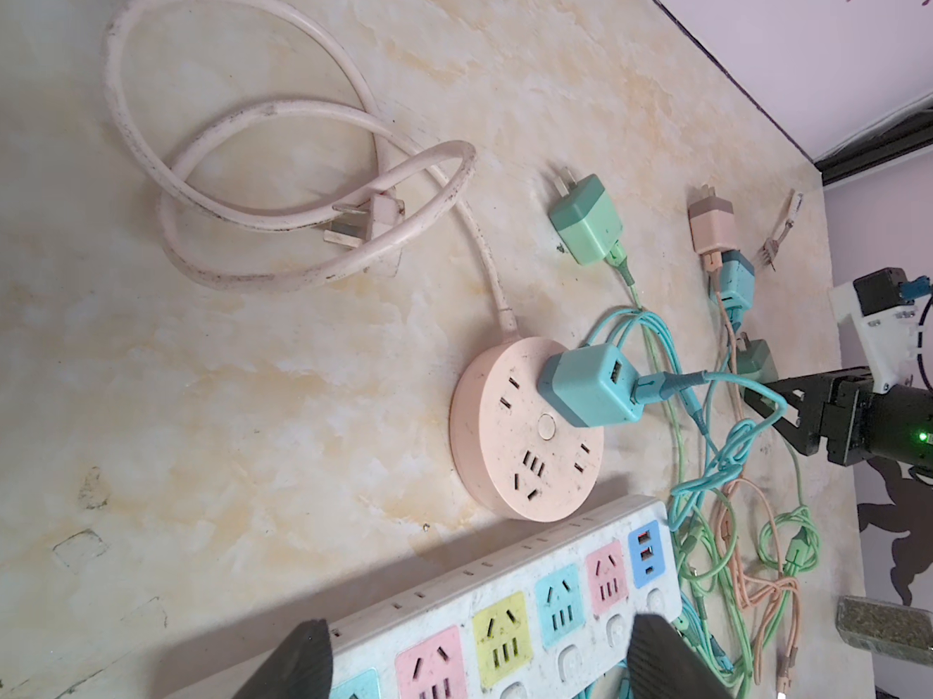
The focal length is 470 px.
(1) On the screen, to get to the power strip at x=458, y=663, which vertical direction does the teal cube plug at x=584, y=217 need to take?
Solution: Down
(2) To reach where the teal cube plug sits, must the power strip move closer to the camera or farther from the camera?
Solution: Farther
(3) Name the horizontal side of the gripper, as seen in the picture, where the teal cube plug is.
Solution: Right
